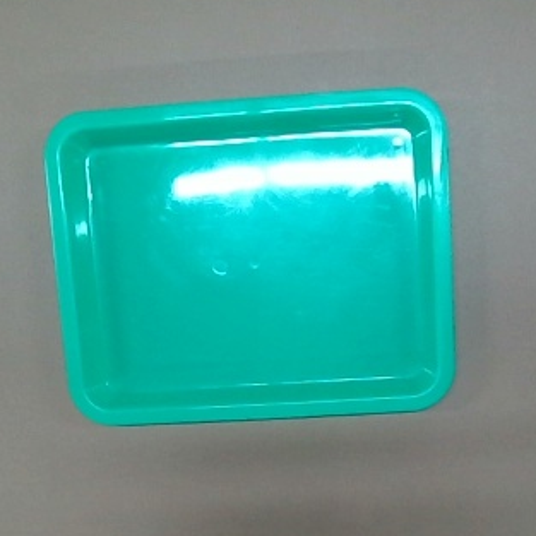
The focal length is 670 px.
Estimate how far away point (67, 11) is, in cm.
55.7
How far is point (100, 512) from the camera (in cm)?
61.3
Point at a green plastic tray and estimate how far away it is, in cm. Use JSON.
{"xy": [254, 259], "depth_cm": 57.7}
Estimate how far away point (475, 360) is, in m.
0.58
